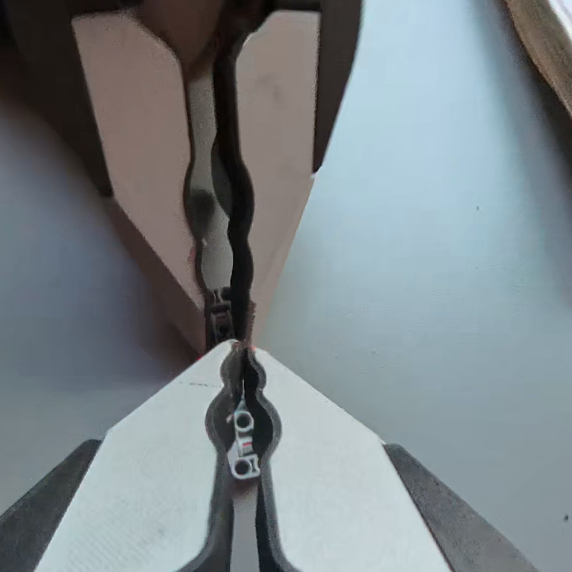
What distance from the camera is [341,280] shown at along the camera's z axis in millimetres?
199

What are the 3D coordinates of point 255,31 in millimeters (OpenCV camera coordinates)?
(-9, -63, 147)

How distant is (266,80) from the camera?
15.1 centimetres

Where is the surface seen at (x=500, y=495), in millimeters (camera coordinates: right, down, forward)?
(77, 77, 169)

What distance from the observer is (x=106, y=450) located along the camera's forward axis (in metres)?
0.086

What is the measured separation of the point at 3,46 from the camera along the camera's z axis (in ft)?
0.767

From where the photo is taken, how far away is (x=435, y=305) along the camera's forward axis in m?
0.198

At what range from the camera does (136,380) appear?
17.6 cm

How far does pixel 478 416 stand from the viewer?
181 millimetres

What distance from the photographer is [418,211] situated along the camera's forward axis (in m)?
0.214

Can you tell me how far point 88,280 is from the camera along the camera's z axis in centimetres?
19.1

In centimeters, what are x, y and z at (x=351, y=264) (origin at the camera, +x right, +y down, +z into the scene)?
(2.5, -0.5, 20.2)
